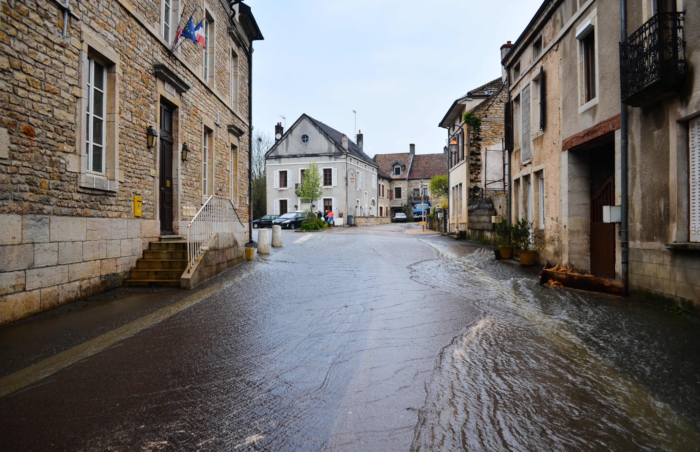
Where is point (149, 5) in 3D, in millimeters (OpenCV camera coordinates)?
(-4378, -4807, 10242)

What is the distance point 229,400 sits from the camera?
139 inches

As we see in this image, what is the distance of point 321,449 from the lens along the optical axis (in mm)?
2783

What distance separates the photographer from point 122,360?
4.56 meters

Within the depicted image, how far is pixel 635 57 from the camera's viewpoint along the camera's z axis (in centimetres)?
723

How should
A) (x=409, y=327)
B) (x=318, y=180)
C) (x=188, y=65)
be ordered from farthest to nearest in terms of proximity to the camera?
(x=318, y=180) > (x=188, y=65) > (x=409, y=327)

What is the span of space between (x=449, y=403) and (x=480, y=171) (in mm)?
21449

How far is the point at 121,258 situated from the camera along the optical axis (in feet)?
28.9

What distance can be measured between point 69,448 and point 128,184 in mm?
7232

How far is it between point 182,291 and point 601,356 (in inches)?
265

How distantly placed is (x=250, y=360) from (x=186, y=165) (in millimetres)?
8891

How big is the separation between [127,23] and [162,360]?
24.7ft

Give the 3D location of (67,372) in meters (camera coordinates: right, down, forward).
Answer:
(-2.55, 1.33, 4.25)

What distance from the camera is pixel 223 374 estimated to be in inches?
162

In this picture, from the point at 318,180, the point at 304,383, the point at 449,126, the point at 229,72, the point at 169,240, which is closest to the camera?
the point at 304,383

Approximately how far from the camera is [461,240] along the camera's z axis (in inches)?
870

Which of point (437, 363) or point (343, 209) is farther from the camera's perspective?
point (343, 209)

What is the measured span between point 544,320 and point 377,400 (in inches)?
143

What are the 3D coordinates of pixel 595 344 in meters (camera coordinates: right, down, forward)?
(2.67, 1.29, 5.09)

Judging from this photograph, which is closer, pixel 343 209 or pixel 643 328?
pixel 643 328

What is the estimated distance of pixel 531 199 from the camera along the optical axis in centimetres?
1369

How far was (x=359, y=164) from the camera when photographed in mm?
50656
